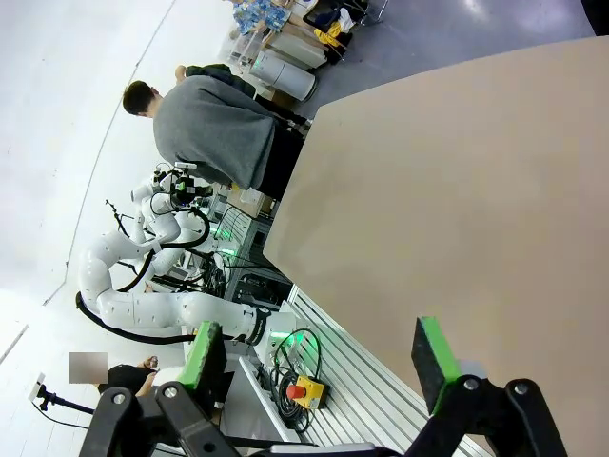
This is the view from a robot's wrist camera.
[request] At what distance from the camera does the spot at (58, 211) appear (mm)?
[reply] 3676mm
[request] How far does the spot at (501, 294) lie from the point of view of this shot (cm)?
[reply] 40cm
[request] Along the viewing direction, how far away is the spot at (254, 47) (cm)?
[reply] 366cm
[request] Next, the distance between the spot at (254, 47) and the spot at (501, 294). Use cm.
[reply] 409cm
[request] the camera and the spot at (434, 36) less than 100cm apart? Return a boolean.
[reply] false
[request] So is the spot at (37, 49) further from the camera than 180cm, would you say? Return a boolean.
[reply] true
